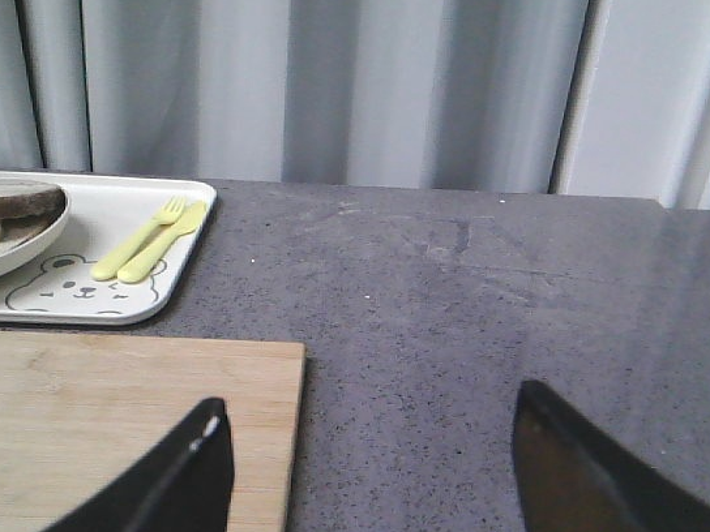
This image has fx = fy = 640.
[request] Pixel (163, 365) from pixel (105, 355), distance? (Unit: centimeters)
[reply] 4.2
[request] Pixel (333, 82) from pixel (234, 261), distance? (Unit: centimeters)
[reply] 26.1
[request] Pixel (666, 11) from pixel (239, 406), distance? (Unit: centimeters)
[reply] 57.9
[request] Work out how far pixel (333, 82) is from the camera's viewpoint. (Unit: centimeters)
[reply] 72.8
[request] Who is nearer to the camera, pixel (666, 11) or pixel (239, 406)?
[reply] pixel (239, 406)
